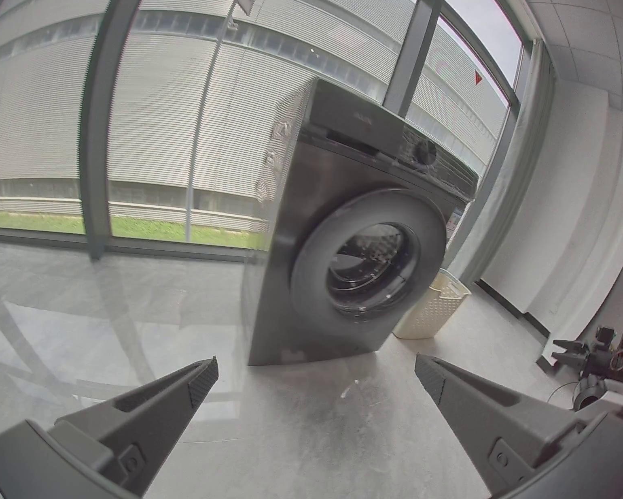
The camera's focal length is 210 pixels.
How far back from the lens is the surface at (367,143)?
Estimated at 37.5 cm.
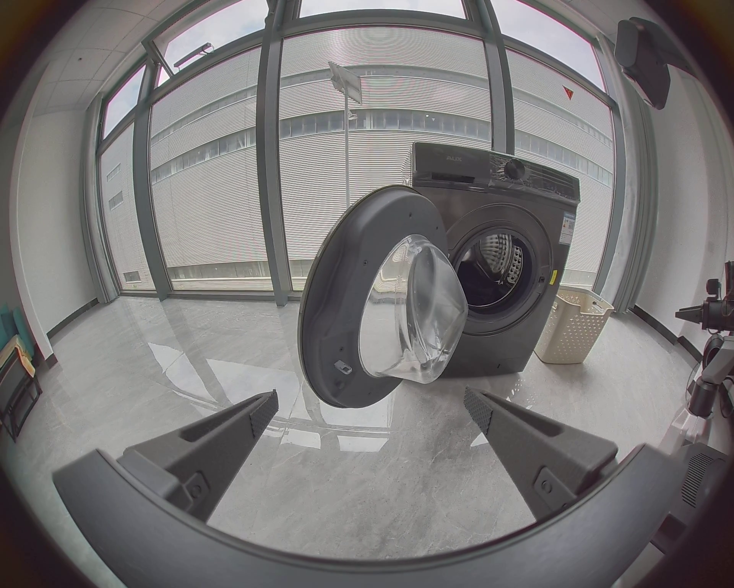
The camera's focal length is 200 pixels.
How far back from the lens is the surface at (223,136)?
Estimated at 99.3 cm.
